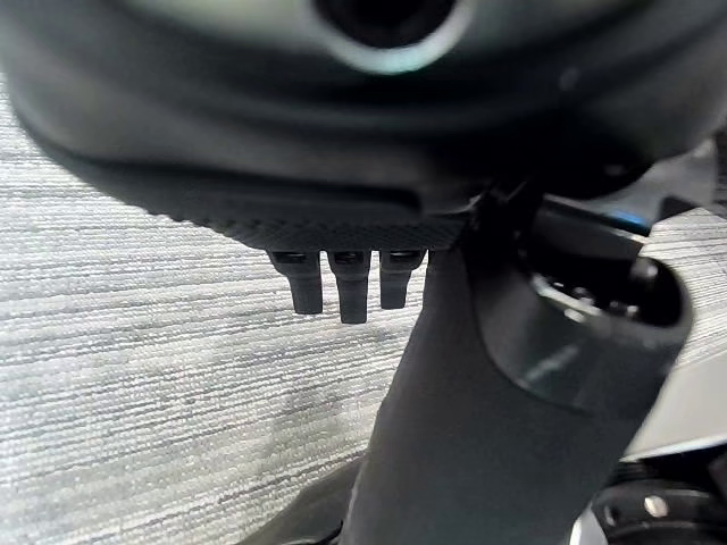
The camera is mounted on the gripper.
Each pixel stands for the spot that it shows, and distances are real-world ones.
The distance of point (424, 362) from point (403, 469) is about 3 centimeters.
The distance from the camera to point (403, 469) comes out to 8 centimeters.
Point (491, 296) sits 6 centimeters from the camera.
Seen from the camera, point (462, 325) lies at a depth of 7 centimeters.
